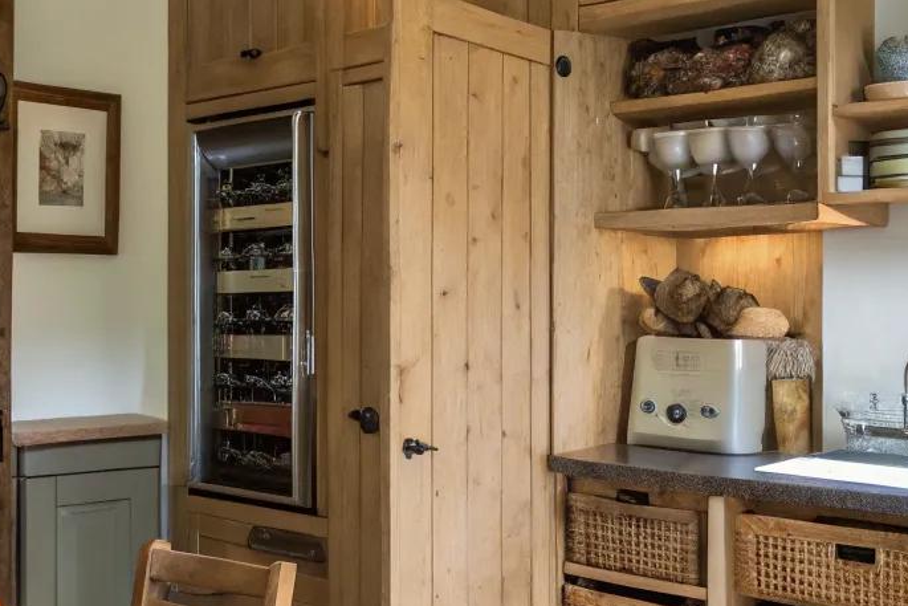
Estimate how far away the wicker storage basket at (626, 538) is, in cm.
280.9
